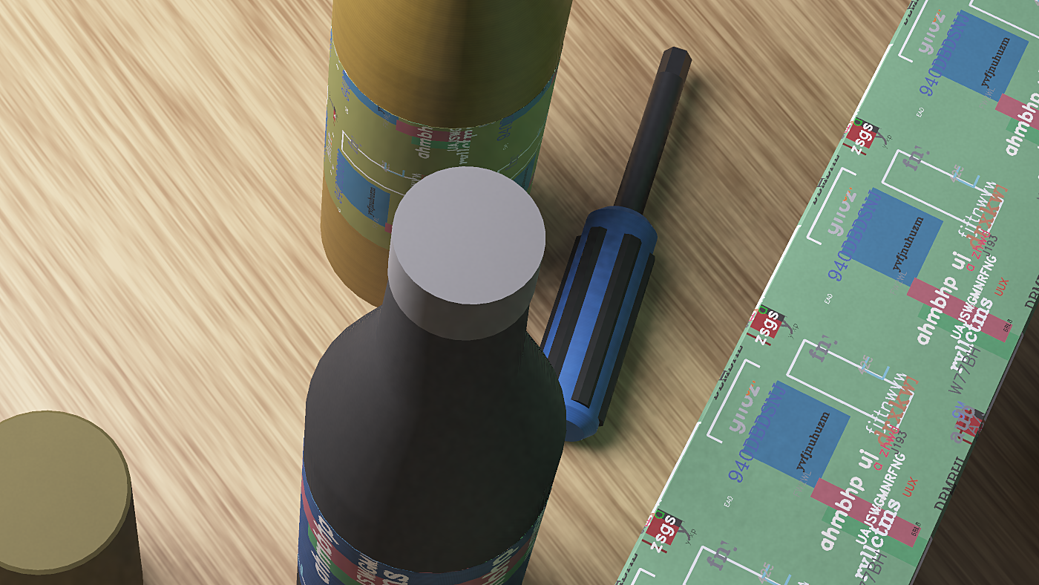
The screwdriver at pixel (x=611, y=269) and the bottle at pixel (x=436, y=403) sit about 20.3cm from each other.
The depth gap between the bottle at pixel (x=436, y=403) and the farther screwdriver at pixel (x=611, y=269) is 19.6cm.
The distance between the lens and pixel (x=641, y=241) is 71.6cm.
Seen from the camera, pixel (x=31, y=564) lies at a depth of 59.8cm.
